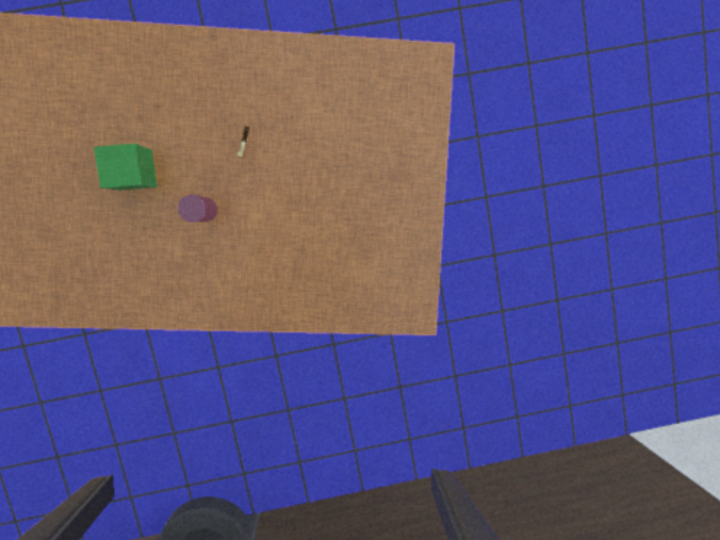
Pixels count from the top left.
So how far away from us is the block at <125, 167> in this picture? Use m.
0.345 metres
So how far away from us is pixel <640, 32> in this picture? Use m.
0.392 metres
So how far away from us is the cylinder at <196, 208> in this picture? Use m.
0.349 metres
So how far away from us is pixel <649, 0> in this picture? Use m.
0.389 metres
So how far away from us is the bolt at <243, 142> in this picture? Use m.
0.375 metres
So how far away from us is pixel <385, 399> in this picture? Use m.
0.421 metres
